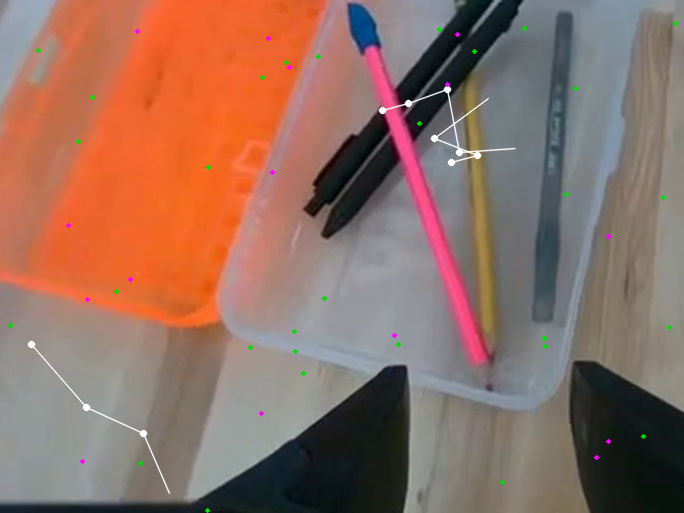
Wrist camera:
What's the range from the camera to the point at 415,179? ~25.2 centimetres.
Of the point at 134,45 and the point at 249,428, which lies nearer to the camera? The point at 249,428.
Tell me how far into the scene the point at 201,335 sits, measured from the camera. ~27.8 centimetres.
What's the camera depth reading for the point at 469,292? ~24.6 centimetres.
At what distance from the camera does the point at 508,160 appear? ~26.3 centimetres.
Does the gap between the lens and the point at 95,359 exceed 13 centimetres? Yes.
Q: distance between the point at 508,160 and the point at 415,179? ~4.6 centimetres.
